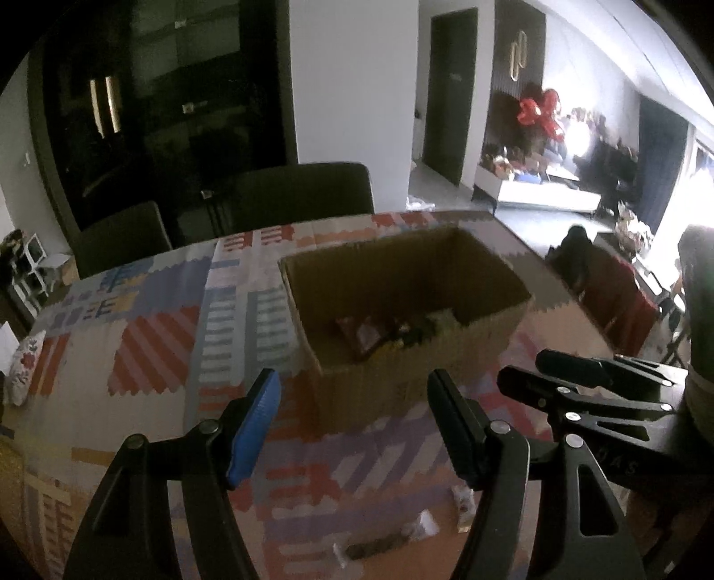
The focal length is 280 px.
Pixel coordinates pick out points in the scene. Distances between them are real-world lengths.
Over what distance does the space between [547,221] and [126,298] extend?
315.6cm

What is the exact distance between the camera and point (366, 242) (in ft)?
0.999

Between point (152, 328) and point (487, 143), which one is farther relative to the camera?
point (487, 143)

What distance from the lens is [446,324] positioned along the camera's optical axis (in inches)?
14.50

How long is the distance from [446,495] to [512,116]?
287.8cm

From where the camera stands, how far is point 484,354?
277mm

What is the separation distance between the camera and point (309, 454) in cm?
28.0

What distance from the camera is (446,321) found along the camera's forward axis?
0.368 meters

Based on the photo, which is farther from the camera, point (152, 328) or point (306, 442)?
point (152, 328)

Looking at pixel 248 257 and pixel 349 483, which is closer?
pixel 349 483

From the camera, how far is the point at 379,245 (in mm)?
310

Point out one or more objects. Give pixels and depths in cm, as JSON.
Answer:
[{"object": "open cardboard box", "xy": [473, 357], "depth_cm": 27.1}, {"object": "colourful patchwork cloth", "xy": [156, 330], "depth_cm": 40.1}]

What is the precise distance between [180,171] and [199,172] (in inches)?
4.38

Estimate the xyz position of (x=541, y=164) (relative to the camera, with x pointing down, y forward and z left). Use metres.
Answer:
(-1.368, 1.979, -1.845)

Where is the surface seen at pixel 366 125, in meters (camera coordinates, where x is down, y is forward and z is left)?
(-0.876, 1.141, -0.063)

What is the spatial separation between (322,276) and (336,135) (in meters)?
1.149

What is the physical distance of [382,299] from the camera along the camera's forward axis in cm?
37.2

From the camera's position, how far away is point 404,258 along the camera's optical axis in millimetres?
335
